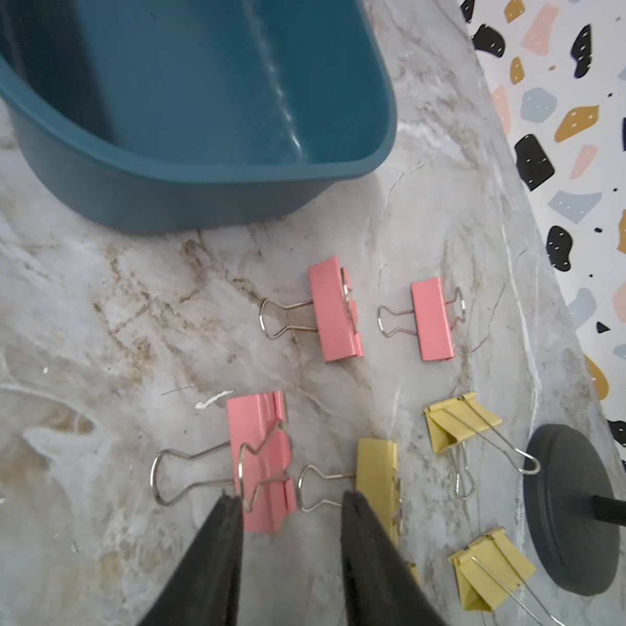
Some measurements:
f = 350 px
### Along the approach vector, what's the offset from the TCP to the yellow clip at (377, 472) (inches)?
2.5

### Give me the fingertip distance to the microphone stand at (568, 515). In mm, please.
265

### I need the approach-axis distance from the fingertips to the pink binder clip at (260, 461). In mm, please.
43

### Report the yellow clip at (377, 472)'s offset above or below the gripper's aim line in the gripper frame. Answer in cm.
6.0 down

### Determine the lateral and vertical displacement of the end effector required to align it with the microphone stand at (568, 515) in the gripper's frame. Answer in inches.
7.7 right, then 5.8 down

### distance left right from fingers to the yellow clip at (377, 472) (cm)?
4.2 right

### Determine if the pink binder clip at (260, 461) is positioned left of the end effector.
yes

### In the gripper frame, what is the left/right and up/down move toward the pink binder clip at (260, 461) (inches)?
0.6 left, then 1.2 down

